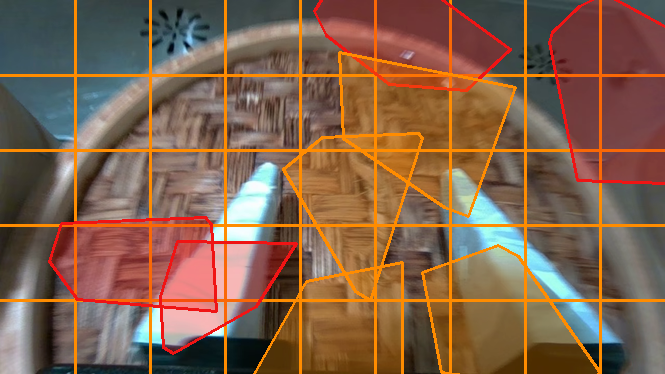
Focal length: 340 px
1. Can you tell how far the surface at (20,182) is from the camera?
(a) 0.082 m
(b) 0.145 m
b
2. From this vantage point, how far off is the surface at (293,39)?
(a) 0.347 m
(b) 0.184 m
b
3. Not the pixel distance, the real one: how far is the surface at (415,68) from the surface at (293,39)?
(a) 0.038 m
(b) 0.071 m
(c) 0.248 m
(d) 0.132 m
b
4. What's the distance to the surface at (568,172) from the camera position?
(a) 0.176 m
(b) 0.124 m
a
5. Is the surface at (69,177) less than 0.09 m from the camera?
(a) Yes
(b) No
b
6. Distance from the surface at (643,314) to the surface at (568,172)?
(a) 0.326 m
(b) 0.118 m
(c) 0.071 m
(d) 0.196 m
c
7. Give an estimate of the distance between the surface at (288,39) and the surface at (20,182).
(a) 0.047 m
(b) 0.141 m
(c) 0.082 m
b
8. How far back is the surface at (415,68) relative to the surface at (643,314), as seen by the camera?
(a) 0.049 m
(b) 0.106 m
a
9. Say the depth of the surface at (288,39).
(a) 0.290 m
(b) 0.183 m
b
